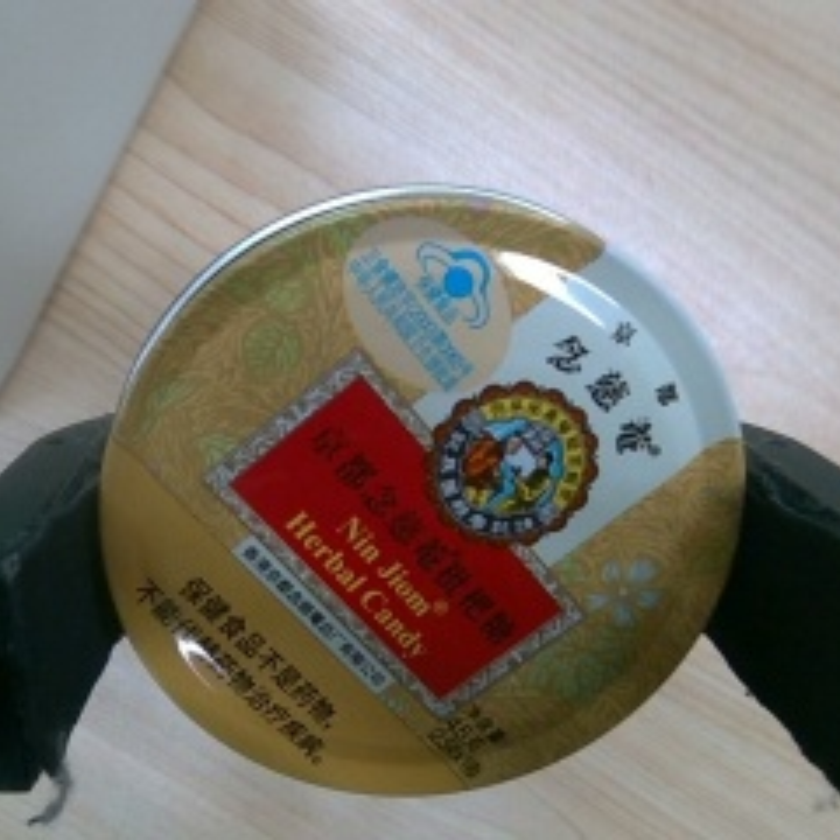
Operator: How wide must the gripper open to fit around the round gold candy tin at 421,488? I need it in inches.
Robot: 2.6
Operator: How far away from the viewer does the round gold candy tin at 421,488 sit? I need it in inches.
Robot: 3.0
